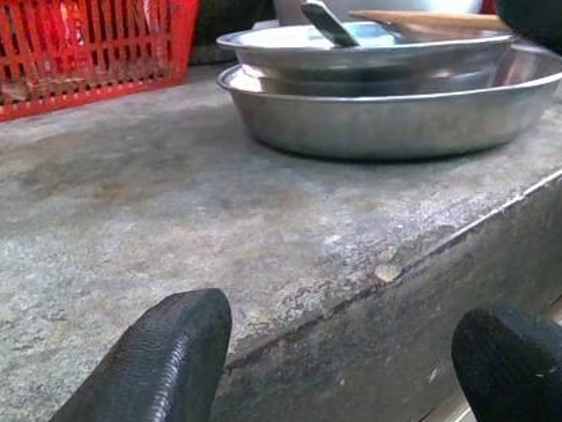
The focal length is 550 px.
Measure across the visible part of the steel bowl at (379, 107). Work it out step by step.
Physical size ≈ 14.6 cm
Opposite edges: (244, 118), (551, 95)
Size in the image = √((551 - 244)² + (118 - 95)²) = 308 px
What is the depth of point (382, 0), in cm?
45.1
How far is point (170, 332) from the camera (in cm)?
8.1
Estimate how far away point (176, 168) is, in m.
0.268
